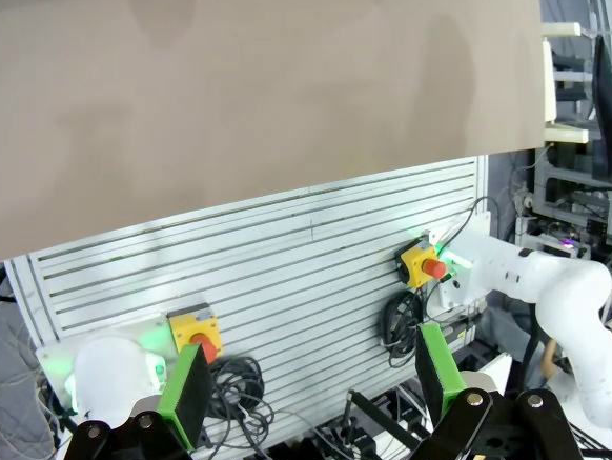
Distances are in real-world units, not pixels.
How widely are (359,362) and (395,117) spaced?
569mm

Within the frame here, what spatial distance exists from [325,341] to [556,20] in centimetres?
321.8

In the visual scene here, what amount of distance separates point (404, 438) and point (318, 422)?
0.33 meters

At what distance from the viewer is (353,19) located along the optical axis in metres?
0.48

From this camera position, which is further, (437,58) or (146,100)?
(437,58)

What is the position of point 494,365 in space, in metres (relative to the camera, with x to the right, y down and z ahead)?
(0.583, 0.418, 1.031)

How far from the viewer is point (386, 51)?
521mm

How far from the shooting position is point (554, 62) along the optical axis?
76.99 inches

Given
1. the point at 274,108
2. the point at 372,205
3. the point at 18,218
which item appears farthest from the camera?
the point at 372,205

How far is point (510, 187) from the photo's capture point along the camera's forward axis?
226.5cm

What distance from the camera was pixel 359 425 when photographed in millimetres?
860

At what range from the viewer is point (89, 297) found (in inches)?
20.93

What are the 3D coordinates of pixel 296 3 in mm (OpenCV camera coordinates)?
(-13, -294, 437)

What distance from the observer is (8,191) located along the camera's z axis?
1.084 ft

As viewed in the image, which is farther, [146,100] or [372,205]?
[372,205]

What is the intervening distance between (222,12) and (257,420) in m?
0.76

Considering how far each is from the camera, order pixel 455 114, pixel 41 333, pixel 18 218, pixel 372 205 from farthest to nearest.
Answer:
pixel 372 205
pixel 455 114
pixel 41 333
pixel 18 218

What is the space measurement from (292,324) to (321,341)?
90 mm

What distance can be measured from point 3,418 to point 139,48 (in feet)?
5.35

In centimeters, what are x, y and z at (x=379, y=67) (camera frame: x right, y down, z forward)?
(10.7, -23.9, 52.2)

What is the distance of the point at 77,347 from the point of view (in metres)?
0.53

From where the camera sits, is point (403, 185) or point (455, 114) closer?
point (455, 114)

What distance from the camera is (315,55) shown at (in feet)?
1.54
